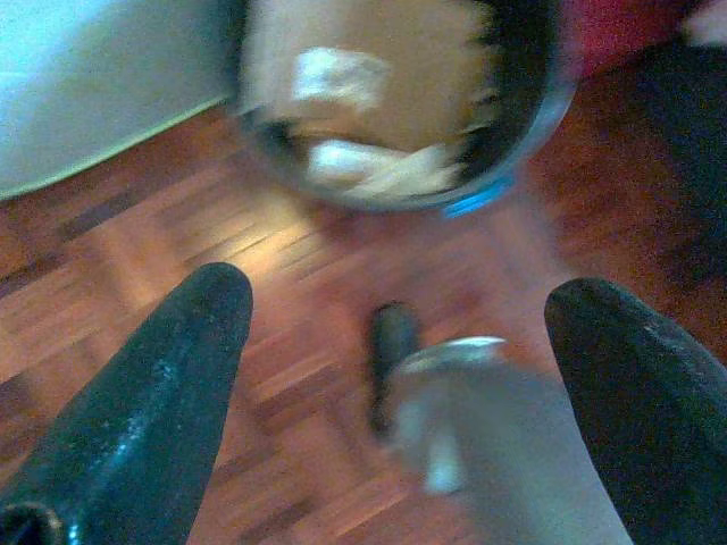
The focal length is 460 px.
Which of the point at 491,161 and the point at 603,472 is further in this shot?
the point at 491,161

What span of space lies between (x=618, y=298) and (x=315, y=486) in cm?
61.5

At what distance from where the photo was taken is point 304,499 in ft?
2.024

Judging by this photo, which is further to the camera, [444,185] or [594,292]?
[444,185]

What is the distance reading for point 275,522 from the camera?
61.8 centimetres

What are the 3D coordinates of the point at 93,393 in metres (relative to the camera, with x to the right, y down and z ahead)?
(-0.035, 0.016, 0.059)

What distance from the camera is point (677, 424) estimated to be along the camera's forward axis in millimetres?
62

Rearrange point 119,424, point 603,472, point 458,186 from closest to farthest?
point 119,424, point 603,472, point 458,186

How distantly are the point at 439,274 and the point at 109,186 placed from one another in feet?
1.543

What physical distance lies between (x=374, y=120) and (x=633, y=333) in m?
0.423

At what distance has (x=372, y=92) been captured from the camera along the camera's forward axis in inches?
17.85

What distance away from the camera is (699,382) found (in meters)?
0.062

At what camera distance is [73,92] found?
0.424 metres

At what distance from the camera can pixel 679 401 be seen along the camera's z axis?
6.1 centimetres

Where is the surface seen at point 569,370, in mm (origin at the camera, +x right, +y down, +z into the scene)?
(42, 20, 93)

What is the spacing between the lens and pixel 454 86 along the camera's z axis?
0.426m

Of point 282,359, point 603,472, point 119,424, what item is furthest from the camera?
point 282,359

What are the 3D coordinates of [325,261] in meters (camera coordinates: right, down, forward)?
(-0.052, -0.014, 0.635)

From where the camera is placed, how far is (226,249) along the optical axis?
2.089 feet

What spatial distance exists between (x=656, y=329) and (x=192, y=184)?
2.101 feet

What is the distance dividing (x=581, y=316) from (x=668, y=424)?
27 mm

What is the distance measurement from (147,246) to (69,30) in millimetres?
326

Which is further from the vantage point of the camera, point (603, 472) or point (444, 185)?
point (444, 185)
